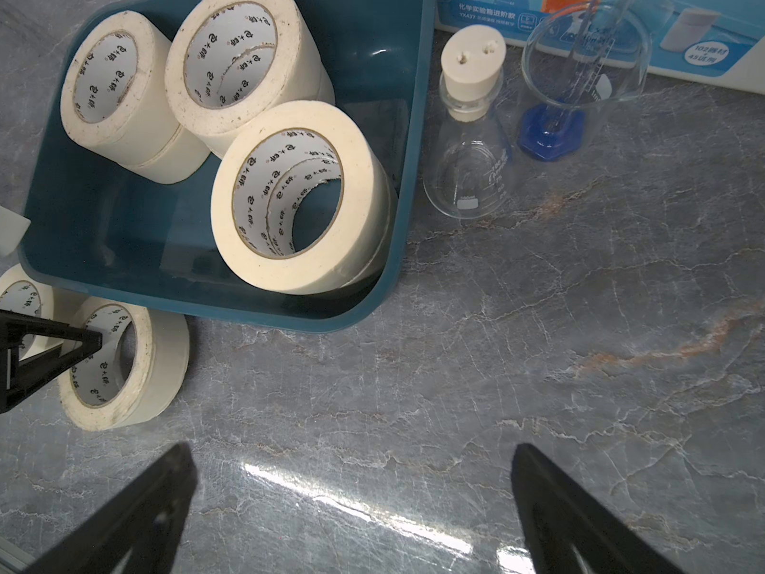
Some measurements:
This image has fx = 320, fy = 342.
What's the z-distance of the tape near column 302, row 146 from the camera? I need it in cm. approx. 22.8 cm
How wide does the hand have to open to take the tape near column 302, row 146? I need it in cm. approx. 11.8 cm
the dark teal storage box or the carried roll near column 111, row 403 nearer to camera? the carried roll
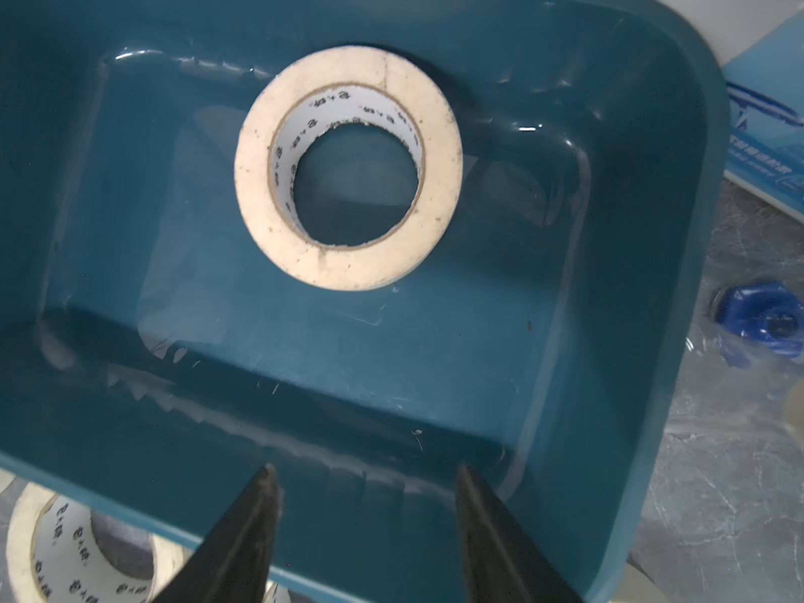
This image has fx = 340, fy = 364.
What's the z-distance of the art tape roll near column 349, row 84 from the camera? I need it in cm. approx. 17.1 cm
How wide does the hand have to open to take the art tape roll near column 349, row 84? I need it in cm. approx. 11.4 cm
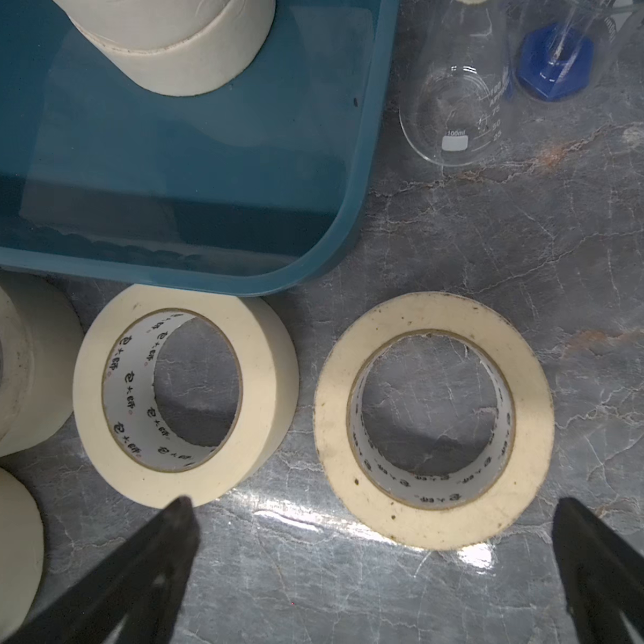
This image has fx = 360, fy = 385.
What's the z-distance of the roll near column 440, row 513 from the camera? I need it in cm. approx. 17.2 cm
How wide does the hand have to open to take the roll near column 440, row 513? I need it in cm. approx. 11.4 cm
